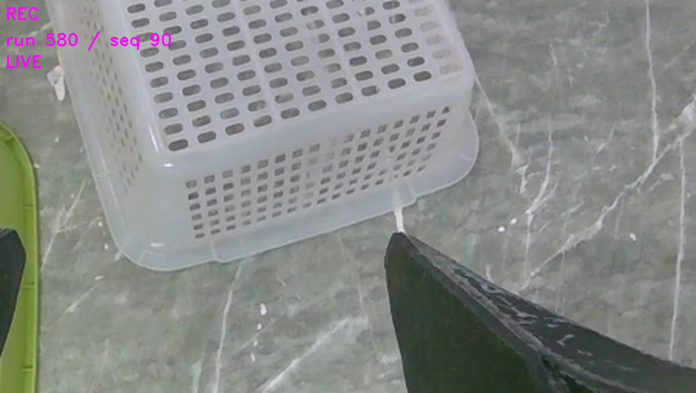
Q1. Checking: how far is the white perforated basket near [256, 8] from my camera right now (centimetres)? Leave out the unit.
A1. 37.5

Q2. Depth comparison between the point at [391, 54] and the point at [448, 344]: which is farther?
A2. point at [391, 54]

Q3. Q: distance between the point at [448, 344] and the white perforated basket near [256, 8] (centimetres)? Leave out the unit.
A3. 30.0

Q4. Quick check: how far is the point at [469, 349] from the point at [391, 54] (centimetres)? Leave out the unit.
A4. 29.9

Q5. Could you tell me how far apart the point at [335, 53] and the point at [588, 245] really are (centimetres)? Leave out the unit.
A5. 23.5

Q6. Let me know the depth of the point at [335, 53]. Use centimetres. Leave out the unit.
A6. 37.8

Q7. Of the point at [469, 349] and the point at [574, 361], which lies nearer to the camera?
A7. point at [574, 361]

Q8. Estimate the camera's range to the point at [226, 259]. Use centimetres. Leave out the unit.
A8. 43.5

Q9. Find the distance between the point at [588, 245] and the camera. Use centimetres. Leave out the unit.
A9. 49.5

